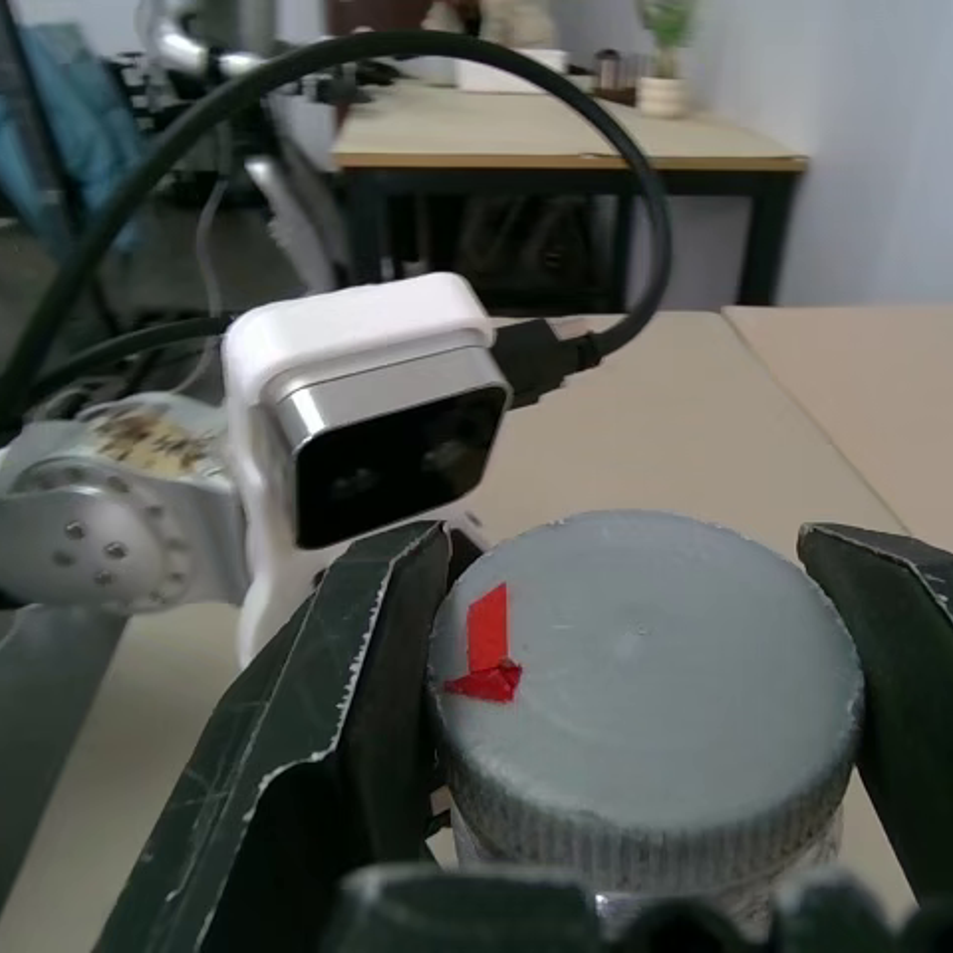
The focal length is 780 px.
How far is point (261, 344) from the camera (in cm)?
12.8
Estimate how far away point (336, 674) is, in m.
0.064
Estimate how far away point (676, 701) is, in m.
0.075
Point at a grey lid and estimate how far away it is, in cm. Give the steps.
Position in the image: (672, 745)
Edges: (433, 701), (860, 701)
Apparent size = 860 - 433 = 427 px
Real size ≈ 4.2 cm
Depth = focal length · real size / apparent size = 780 · 4.2 / 427 = 7.7 cm
